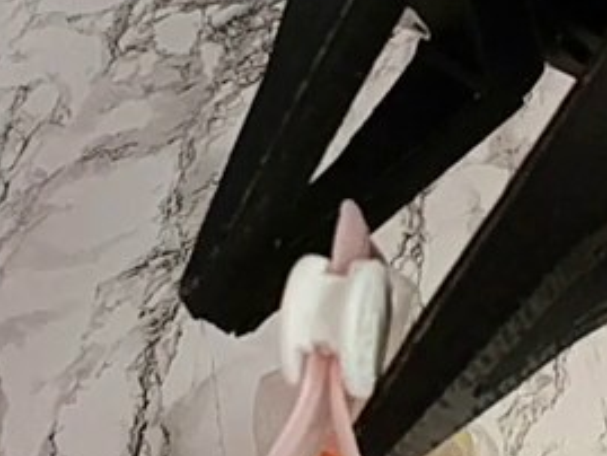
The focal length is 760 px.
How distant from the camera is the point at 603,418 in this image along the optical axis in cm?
40.6

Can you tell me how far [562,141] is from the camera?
0.073m

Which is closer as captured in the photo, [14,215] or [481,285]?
[481,285]

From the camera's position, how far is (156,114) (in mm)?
545

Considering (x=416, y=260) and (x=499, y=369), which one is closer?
(x=499, y=369)

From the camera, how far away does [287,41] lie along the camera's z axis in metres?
0.094

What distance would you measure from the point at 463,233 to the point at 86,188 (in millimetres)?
252

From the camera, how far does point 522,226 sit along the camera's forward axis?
0.250 ft

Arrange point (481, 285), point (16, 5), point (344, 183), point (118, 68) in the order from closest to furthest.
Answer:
point (481, 285)
point (344, 183)
point (118, 68)
point (16, 5)

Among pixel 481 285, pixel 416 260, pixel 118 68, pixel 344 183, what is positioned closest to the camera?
pixel 481 285

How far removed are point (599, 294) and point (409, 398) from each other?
29 mm

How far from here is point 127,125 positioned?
0.536 m

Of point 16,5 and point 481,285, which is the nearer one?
point 481,285

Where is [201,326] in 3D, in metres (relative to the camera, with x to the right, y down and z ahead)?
(-0.060, 0.057, 0.442)

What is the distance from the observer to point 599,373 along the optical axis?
1.392 ft

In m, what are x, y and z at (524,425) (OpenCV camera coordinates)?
(0.122, 0.112, 0.405)

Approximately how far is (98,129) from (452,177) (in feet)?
0.832

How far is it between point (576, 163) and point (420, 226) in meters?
0.419

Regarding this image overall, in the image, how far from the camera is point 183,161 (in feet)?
1.694

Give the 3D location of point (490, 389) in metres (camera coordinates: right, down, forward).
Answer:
(0.022, 0.020, 0.089)

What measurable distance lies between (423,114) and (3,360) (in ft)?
1.232

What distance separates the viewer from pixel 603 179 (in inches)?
2.78

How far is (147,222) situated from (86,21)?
0.728ft
